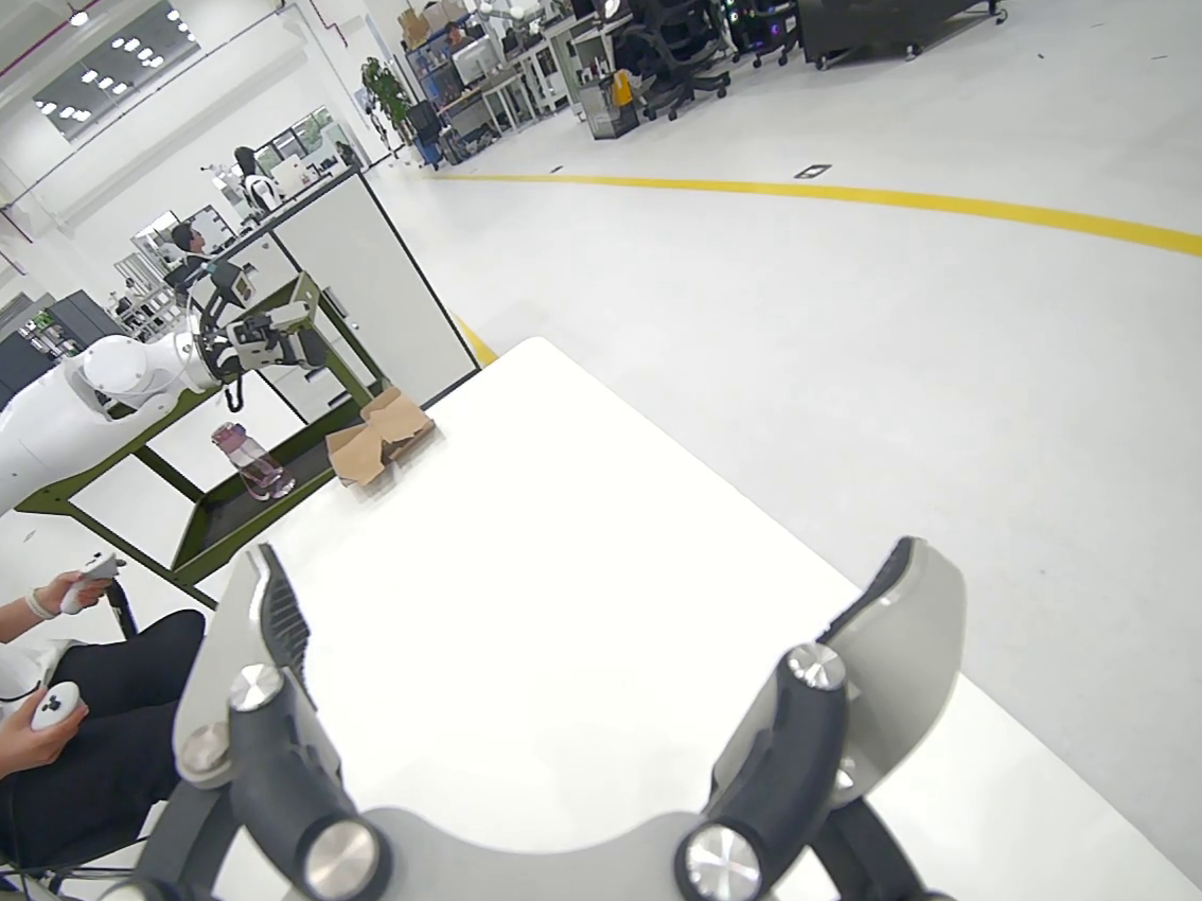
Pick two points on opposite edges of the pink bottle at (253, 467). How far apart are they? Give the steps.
Physical span ≈ 19.6 cm
Endpoints: (216, 430), (282, 497)
Span in pixels = √((282 − 216)² + (497 − 430)²) = 94 px
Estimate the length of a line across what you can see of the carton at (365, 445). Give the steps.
Physical span ≈ 14.1 cm
Endpoints: (335, 472), (414, 403)
Span in pixels = √((414 − 335)² + (472 − 403)²) = 105 px
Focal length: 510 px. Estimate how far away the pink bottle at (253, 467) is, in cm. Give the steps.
Distance from the camera = focal length × physical span / span in pixels = 510 × 19.6 / 94 = 106.3 cm
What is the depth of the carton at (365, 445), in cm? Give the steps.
Distance from the camera = focal length × physical span / span in pixels = 510 × 14.1 / 105 = 68.5 cm
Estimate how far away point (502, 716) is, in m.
0.38
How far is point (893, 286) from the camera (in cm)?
143.6
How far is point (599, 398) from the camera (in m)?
0.58
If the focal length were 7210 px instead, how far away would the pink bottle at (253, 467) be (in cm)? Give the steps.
Distance from the camera = focal length × physical span / span in pixels = 7210 × 19.6 / 94 = 1503.4 cm
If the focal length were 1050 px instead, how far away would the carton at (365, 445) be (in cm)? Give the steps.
Distance from the camera = focal length × physical span / span in pixels = 1050 × 14.1 / 105 = 141.0 cm
